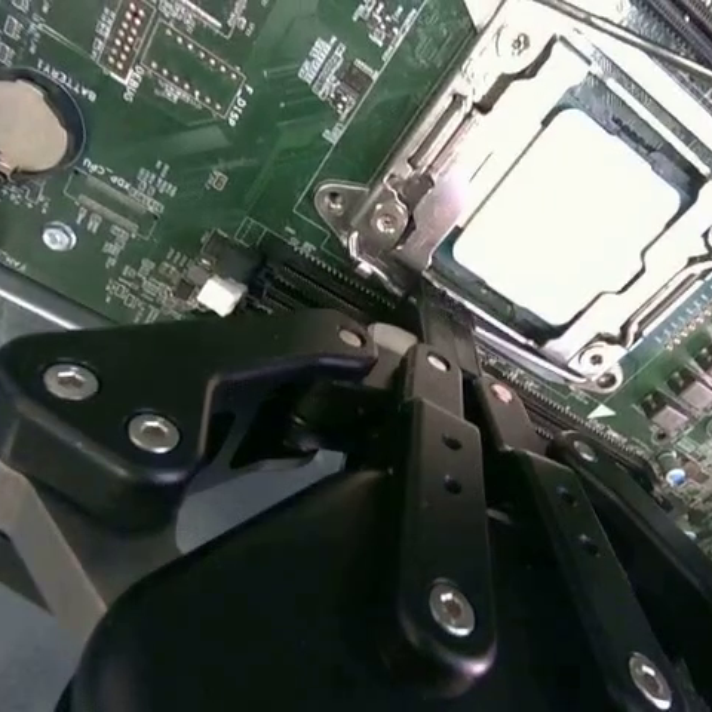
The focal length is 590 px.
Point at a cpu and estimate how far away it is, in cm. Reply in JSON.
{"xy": [571, 208], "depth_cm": 13.8}
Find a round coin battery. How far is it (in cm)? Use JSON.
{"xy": [18, 122], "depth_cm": 12.8}
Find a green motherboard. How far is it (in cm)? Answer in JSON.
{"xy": [184, 165], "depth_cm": 13.9}
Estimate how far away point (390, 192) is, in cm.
13.7
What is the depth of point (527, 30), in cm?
12.0
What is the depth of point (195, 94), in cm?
13.1
